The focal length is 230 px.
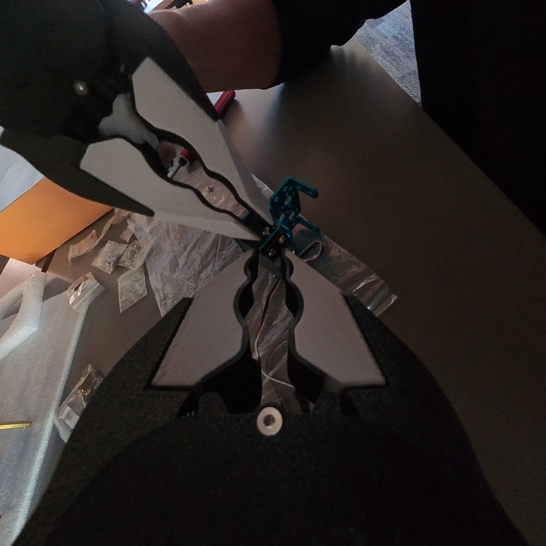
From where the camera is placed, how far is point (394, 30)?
1.612 m

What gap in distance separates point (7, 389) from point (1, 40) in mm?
364

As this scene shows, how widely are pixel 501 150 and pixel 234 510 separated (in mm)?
229

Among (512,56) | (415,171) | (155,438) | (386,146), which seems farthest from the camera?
(386,146)

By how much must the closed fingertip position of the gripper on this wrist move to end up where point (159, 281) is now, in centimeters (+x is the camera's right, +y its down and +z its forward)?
(-13.0, 2.4, 11.0)

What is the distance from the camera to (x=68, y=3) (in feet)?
0.322

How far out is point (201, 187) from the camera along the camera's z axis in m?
0.315

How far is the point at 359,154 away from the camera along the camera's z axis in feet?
0.758

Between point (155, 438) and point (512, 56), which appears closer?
point (155, 438)

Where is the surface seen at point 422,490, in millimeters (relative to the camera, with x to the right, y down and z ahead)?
(27, 40, 42)

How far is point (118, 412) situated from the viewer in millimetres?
56

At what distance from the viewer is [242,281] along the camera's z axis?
0.339 feet

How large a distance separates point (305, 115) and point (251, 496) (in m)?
0.355

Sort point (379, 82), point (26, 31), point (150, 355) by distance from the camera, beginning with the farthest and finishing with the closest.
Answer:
point (379, 82) > point (26, 31) > point (150, 355)

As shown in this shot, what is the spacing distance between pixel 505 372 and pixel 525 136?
0.136 m

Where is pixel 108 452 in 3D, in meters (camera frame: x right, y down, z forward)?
(-0.036, 0.039, 0.050)

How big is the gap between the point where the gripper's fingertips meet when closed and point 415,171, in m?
0.149

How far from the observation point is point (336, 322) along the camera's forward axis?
0.270 feet

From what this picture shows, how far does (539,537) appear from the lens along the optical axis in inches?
3.81

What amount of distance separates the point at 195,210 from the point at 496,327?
186 millimetres

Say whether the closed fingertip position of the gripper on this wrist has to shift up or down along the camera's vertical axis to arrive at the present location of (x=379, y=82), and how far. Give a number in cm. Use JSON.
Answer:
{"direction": "up", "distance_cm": 20.9}

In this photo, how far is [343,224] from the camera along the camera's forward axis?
0.202 meters

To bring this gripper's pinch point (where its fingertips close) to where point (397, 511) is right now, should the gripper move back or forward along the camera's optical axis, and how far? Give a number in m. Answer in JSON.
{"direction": "back", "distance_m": 0.113}

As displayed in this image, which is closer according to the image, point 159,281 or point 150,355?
point 150,355

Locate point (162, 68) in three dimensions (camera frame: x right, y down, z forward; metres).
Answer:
(-0.054, -0.100, 0.112)

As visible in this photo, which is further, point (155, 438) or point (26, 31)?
point (26, 31)

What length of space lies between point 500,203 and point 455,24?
0.413 feet
